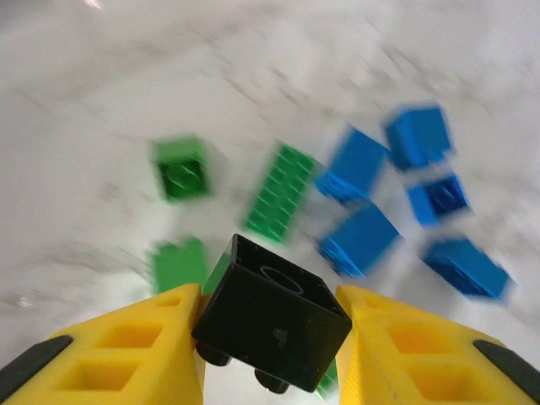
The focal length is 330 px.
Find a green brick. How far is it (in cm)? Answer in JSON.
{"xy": [180, 265], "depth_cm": 18.7}
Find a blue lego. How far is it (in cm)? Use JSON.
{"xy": [363, 238], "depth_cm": 20.9}
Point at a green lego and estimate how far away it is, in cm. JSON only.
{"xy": [278, 200], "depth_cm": 21.5}
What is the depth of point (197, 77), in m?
0.244
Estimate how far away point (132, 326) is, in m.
0.071
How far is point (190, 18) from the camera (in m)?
0.251
